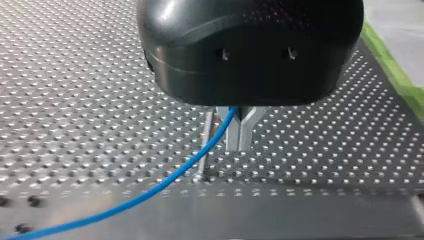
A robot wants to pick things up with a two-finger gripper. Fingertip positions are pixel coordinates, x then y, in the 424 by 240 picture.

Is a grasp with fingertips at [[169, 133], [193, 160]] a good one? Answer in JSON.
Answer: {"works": false, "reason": "finger_hits_object"}

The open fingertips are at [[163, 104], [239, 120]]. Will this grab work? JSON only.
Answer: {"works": false, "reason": "misses"}

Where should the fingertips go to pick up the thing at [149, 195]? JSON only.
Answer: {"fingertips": [[139, 146], [224, 151]]}

